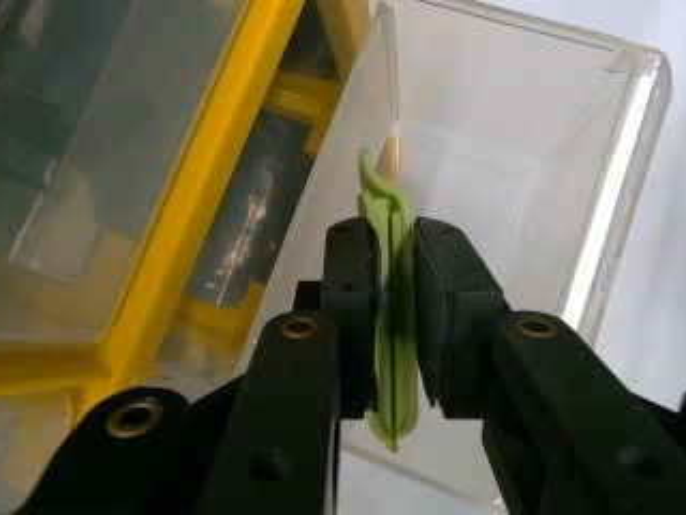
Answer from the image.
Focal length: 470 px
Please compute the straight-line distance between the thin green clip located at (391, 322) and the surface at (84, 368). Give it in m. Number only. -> 0.065
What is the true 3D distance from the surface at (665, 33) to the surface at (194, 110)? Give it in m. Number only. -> 0.344
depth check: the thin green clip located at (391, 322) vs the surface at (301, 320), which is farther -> thin green clip located at (391, 322)
